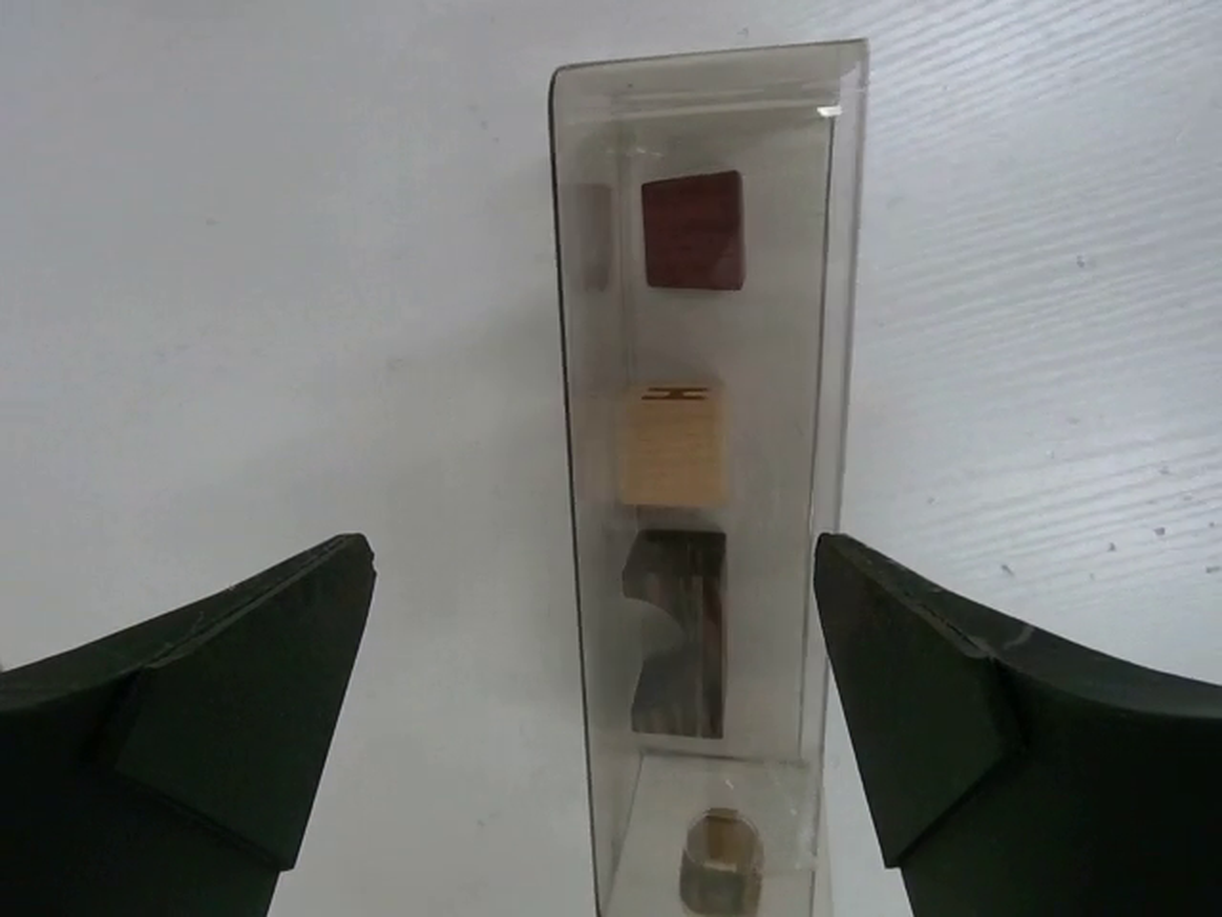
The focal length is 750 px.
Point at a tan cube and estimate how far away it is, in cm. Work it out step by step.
Position in the image: (673, 438)
Edge pixels: (621, 445), (722, 445)
Apparent size = 722 - 621 = 101 px
Actual size ≈ 3.0 cm
Depth = focal length · actual size / apparent size = 750 · 3.0 / 101 = 22.3 cm
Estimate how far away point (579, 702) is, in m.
0.282
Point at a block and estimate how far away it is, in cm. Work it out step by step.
Position in the image: (694, 211)
Edge pixels: (691, 177), (695, 290)
Apparent size = √((695 - 691)² + (290 - 177)²) = 113 px
Actual size ≈ 3.2 cm
Depth = focal length · actual size / apparent size = 750 · 3.2 / 113 = 21.2 cm
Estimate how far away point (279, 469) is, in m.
0.274
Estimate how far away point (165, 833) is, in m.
0.084
